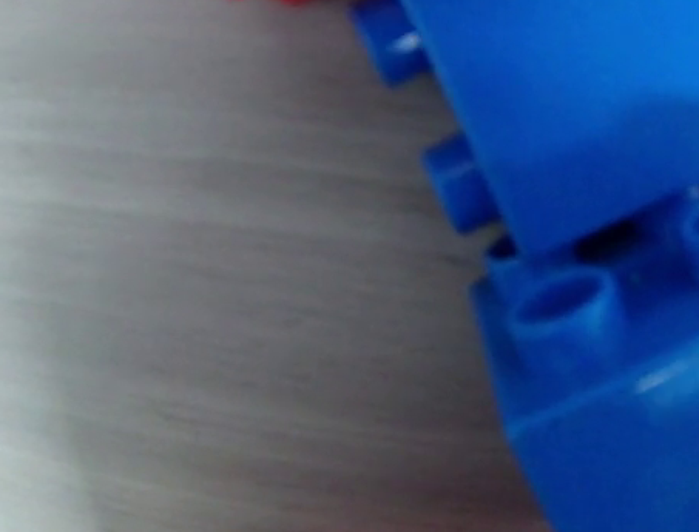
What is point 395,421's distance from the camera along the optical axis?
7.9cm

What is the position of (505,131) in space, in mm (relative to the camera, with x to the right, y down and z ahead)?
(13, -12, 55)

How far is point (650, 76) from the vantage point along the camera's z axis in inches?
2.04

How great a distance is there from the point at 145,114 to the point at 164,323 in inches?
0.99

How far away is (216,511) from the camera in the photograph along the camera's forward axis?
8.5cm

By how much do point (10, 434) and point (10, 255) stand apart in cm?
2.8

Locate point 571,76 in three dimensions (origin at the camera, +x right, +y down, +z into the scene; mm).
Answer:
(19, -17, 53)

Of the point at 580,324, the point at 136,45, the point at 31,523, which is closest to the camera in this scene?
the point at 580,324

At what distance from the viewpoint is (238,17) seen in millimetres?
67

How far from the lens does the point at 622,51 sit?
5.1cm

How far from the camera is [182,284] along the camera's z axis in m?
0.08

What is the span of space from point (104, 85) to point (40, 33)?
0.01 meters

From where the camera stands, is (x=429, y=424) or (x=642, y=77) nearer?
(x=642, y=77)

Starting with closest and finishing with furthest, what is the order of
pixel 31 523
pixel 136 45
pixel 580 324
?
1. pixel 580 324
2. pixel 136 45
3. pixel 31 523

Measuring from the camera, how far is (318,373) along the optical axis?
0.08 metres

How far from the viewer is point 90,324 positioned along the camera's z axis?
0.08 metres

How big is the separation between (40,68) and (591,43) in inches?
2.41

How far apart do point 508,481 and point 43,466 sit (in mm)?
67

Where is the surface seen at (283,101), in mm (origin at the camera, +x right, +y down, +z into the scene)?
(-7, -18, 69)

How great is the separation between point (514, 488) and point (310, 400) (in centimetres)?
3.0

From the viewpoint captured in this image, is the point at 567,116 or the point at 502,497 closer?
the point at 567,116

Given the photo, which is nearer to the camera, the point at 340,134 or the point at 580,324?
the point at 580,324

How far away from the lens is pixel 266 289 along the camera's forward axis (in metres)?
0.07
